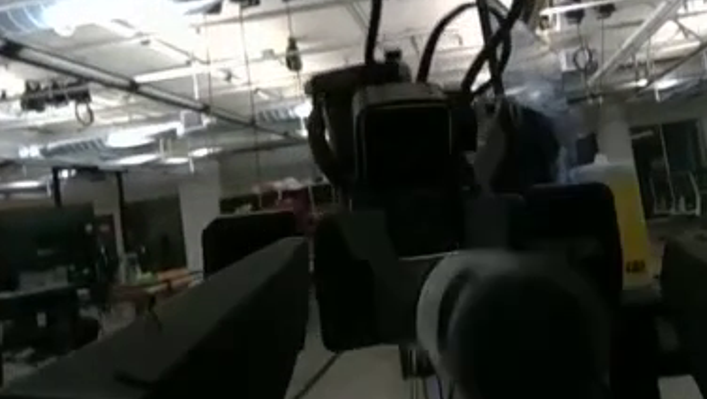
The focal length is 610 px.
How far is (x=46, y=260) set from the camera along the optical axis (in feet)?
13.571

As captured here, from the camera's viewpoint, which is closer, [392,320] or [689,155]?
[392,320]

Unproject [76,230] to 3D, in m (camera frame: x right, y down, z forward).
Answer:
(-1.776, 0.189, 4.236)

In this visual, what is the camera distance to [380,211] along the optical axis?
0.883 feet

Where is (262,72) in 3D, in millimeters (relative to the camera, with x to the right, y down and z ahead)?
(-794, -1138, 5517)

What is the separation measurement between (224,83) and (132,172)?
1.089m

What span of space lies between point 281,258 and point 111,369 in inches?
1.40

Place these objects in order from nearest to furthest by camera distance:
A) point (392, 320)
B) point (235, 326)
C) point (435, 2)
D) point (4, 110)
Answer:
point (235, 326), point (392, 320), point (435, 2), point (4, 110)

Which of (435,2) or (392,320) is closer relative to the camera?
(392,320)

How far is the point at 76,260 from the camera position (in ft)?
13.842

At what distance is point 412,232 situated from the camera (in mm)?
277

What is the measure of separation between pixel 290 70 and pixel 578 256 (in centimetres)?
542.6

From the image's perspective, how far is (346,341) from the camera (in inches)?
9.88

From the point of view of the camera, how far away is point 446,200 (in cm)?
28.5

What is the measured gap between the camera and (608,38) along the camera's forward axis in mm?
5059

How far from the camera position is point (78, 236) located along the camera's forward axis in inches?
166.55

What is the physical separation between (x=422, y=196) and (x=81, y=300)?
438.1 centimetres

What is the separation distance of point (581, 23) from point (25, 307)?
4.674 metres

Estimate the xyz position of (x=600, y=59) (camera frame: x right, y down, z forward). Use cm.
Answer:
(218.2, -123.2, 507.4)

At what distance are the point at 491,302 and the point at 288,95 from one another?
18.418 feet

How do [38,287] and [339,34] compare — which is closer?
[38,287]

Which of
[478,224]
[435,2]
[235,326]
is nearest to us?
[235,326]

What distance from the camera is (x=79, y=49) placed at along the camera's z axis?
4.653 m
